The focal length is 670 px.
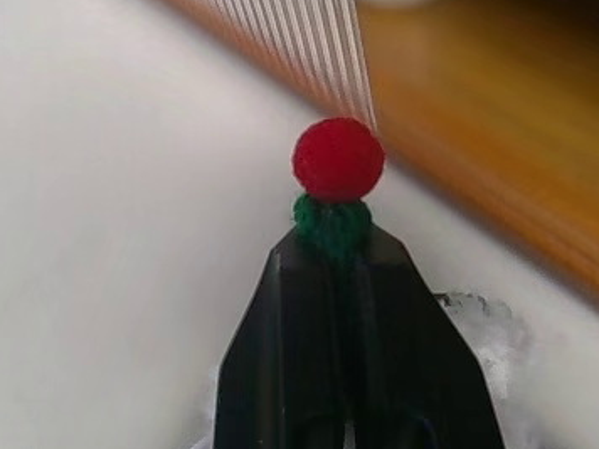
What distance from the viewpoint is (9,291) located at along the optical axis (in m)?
0.274

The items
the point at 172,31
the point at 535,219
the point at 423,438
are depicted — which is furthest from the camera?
the point at 172,31

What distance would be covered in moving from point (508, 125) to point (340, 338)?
16.2 cm

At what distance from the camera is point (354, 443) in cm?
7.5

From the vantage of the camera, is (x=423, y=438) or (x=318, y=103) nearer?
(x=423, y=438)

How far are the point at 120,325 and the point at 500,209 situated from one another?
0.479 feet

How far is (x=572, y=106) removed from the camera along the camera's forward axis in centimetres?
22.2

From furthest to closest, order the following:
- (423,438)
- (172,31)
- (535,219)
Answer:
(172,31) → (535,219) → (423,438)

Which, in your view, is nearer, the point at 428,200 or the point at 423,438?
the point at 423,438

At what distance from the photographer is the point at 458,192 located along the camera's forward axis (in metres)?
0.236

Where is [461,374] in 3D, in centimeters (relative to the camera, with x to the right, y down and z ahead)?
(1.8, 1.7, 7.4)

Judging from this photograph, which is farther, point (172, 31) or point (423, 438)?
point (172, 31)

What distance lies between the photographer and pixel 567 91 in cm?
22.6

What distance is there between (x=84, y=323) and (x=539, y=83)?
0.191 metres

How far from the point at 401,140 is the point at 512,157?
44mm

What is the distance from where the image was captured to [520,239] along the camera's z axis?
0.225 meters

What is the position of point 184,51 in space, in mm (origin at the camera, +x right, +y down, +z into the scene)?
(-56, -85, 320)

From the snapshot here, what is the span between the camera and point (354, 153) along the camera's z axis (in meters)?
0.096

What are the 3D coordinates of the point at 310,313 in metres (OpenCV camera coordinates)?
(0.001, 0.011, 0.080)

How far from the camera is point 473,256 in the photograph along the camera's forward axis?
22.6cm

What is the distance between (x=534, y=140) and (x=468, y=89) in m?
0.032

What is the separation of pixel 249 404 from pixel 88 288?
211 mm

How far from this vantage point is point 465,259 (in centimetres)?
22.6
